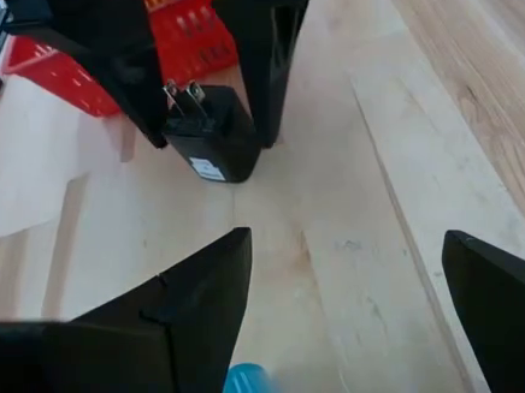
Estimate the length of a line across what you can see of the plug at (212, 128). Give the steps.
Real size ~ 4.7 cm
Endpoints: (210, 179), (215, 85)
Size in pixels = sqrt((215 - 210)**2 + (179 - 85)**2) = 94 px
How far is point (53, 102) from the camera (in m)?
0.282
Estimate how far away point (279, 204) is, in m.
0.187
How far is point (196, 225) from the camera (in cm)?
19.2
